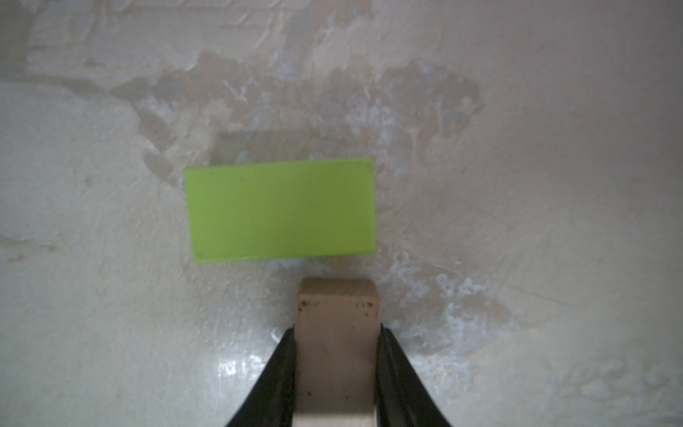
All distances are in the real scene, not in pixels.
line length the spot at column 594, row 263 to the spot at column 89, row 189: 20.1 centimetres
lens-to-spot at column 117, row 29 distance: 8.4 centimetres
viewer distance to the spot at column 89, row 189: 9.0 centimetres
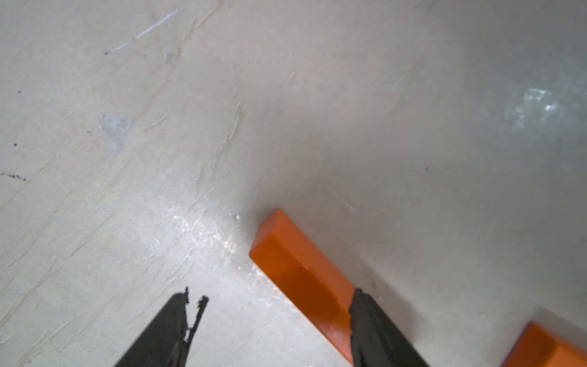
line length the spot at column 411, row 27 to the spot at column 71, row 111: 16.2 centimetres
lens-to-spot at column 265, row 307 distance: 14.4 centimetres
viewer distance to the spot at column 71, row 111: 12.8 centimetres
